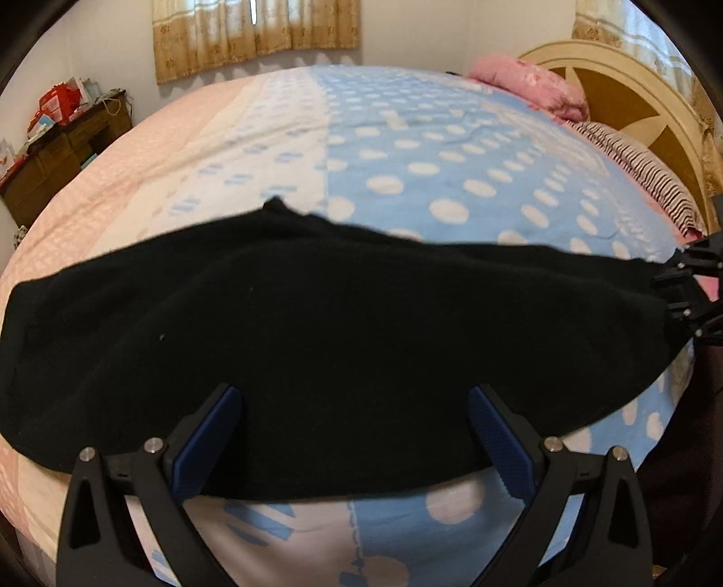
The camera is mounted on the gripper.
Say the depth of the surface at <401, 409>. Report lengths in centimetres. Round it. Its depth is about 10 centimetres.
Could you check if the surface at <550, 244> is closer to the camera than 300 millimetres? yes
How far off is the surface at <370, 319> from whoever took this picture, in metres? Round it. It's roughly 0.12 metres from the lens.
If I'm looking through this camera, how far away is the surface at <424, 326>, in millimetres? About 119 millimetres.
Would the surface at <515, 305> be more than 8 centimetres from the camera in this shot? yes
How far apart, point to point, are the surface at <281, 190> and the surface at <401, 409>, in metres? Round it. Approximately 0.18 metres.
